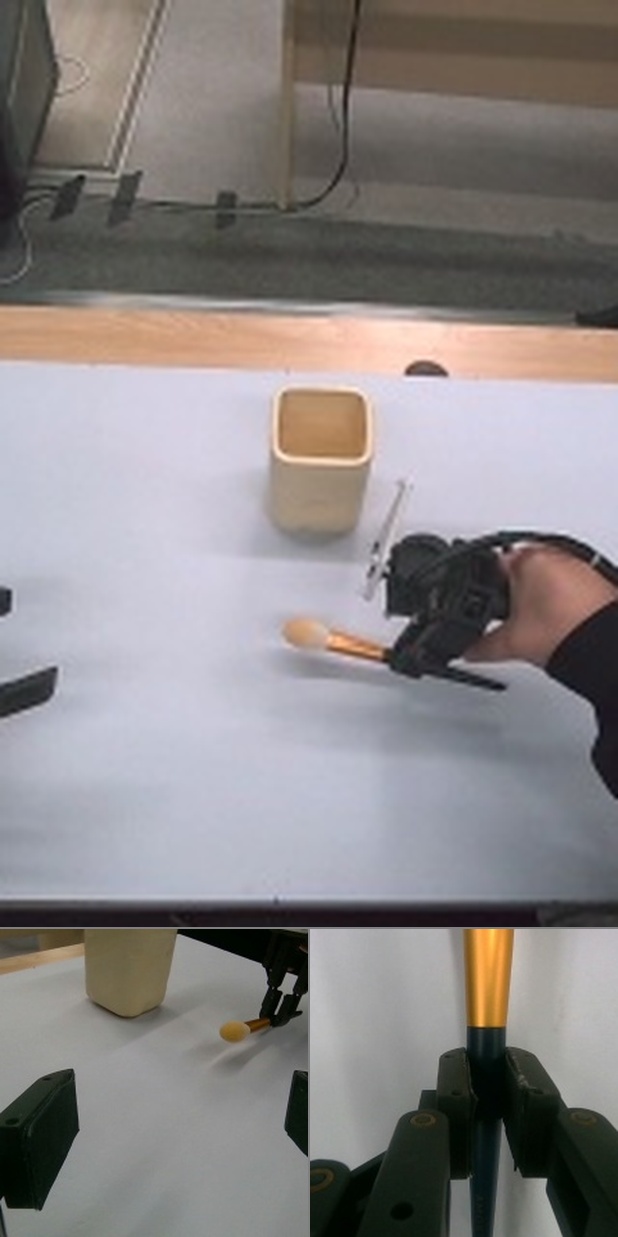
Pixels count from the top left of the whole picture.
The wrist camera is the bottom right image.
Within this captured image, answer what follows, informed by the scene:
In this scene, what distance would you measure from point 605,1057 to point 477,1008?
65mm

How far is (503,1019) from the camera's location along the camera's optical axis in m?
0.085

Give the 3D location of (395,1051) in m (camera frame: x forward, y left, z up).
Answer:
(0.130, 0.030, 0.014)

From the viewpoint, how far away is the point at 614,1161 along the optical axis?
0.198 ft

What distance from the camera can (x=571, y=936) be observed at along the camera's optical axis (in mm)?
114

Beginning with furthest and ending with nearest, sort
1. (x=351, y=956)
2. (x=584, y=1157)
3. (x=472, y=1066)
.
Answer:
(x=351, y=956), (x=472, y=1066), (x=584, y=1157)

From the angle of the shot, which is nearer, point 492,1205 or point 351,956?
point 492,1205

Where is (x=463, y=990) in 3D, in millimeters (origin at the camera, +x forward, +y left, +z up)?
(123, 0, 38)

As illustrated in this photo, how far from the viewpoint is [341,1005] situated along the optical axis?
0.427 ft

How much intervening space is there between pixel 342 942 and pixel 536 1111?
10.8 cm

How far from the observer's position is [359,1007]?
0.424ft

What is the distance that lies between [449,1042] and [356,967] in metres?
0.051

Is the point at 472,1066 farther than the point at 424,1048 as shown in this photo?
No

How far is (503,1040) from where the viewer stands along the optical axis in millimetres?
89

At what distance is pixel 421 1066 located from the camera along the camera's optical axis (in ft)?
0.426

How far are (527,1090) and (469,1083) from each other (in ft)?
0.051

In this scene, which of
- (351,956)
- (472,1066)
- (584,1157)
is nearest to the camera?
(584,1157)

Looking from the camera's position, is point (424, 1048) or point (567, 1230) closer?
point (567, 1230)

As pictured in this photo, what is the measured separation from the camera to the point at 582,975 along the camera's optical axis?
0.381 ft

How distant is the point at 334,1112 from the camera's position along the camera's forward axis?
138mm

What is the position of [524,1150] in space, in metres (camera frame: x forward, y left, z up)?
(0.081, -0.016, -0.018)

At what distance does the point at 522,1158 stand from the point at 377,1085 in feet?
0.255
